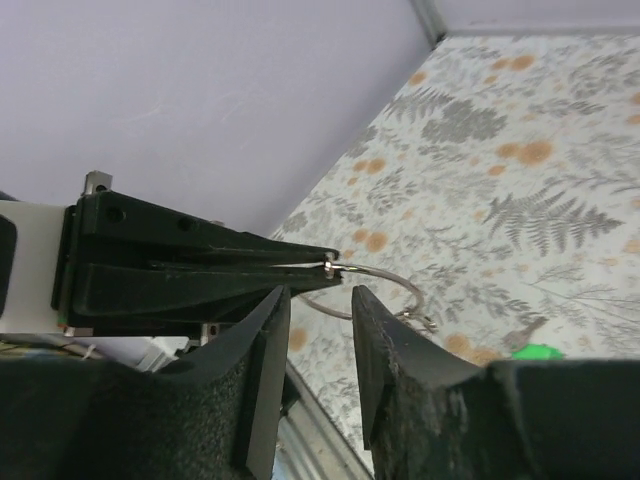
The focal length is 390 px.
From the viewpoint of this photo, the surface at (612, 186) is 46.4 cm away.
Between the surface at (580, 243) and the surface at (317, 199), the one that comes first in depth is the surface at (580, 243).
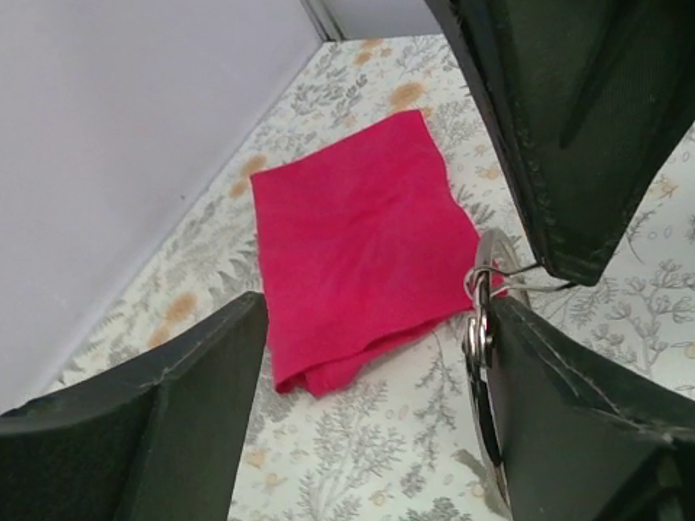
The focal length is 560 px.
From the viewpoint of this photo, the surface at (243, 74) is 80.9 cm away.
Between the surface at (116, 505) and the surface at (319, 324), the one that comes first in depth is the surface at (116, 505).
